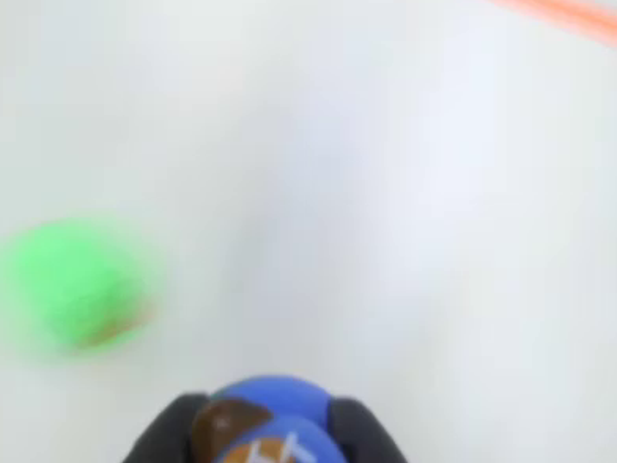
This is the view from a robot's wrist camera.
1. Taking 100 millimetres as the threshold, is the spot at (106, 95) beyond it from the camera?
Yes.
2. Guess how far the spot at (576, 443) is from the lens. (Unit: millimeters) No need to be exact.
191
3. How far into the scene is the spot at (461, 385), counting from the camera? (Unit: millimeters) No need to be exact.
197
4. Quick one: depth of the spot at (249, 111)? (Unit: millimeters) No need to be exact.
213
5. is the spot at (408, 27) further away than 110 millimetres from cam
Yes.
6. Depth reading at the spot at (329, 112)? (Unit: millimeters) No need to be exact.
213
